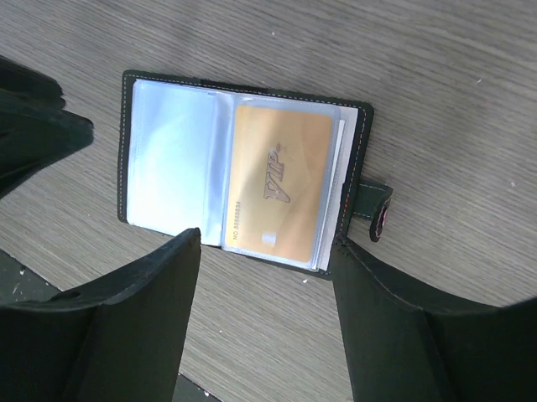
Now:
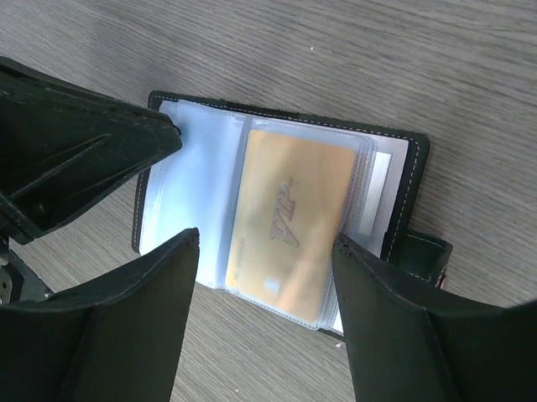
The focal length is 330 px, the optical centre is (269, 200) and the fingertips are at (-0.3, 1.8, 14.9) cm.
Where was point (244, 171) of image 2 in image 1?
[234, 142]
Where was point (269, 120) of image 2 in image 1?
[252, 96]
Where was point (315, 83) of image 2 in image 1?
[277, 64]
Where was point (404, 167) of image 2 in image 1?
[355, 130]
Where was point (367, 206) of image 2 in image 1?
[334, 162]
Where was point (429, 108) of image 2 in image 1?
[368, 85]
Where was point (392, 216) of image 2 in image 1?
[347, 170]
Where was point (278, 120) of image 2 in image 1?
[259, 95]
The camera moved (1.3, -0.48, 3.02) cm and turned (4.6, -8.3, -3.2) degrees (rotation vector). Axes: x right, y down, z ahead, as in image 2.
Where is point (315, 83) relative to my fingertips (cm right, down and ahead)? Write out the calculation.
Match in image 1: (277, 64)
Lens distortion: small
With the camera's turn undone = (277, 64) rotated by (-4.6, 8.3, 3.2) degrees = (331, 94)
Disparity in x = 331 - 315 = 16 px
Pixels from centre = 331 - 269 = 62 px
Depth = (focal length * move right - pixels from centre * move ahead) / disparity = (330 * 1.3 - 62 * 3.02) / 16 = (429 - 187.24) / 16 = 241.76 / 16 = 15.1 cm
Right of the camera = (x - centre x) * depth / focal length = (315 - 269) * 15.1 / 330 = 2.1 cm
Down from the camera = (y - centre y) * depth / focal length = (83 - 200) * 15.1 / 330 = -5.4 cm
Offset = (right, down, depth) - fingertips = (2.1, -5.4, 15.1) - (-0.3, 1.8, 14.9) = (2.4, -7.2, 0.2) cm
Between the fingers? no
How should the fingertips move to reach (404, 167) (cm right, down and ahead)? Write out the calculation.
Match in image 1: (355, 130)
Lens distortion: small
With the camera's turn undone = (355, 130) rotated by (-4.6, 8.3, 3.2) degrees = (410, 161)
Disparity in x = 410 - 404 = 6 px, too small to triangulate
Depth by eye ≈ 13.6 cm
Right of the camera = (x - centre x) * depth / focal length = (404 - 269) * 13.6 / 330 = 5.6 cm
Down from the camera = (y - centre y) * depth / focal length = (167 - 200) * 13.6 / 330 = -1.4 cm
Offset = (right, down, depth) - fingertips = (5.6, -1.4, 13.6) - (-0.3, 1.8, 14.9) = (5.9, -3.2, -1.3) cm
Between the fingers? no
